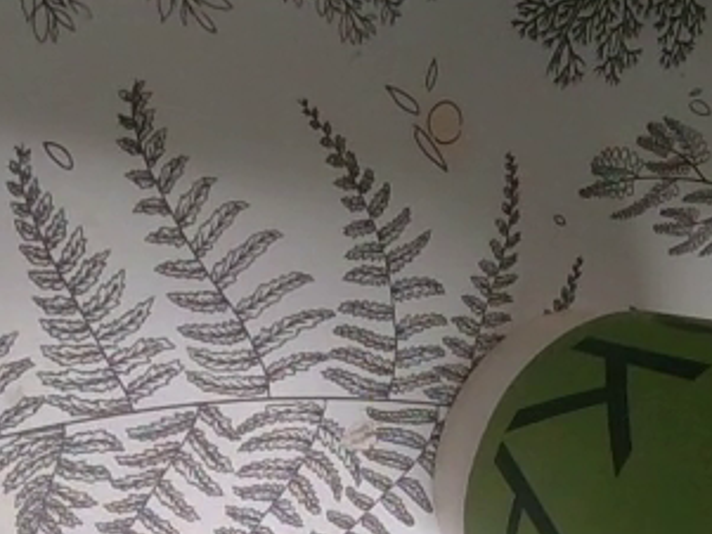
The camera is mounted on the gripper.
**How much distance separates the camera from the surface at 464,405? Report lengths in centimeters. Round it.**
Depth: 18 centimeters.

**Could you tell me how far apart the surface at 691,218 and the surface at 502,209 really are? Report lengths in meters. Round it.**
~0.05 meters

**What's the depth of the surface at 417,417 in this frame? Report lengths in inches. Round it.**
The camera is 7 inches from the surface at 417,417.

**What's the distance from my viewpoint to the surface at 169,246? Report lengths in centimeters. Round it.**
It's roughly 15 centimeters from the lens.

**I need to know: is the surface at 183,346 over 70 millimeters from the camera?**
Yes

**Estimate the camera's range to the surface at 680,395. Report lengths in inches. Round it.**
Its depth is about 6 inches.

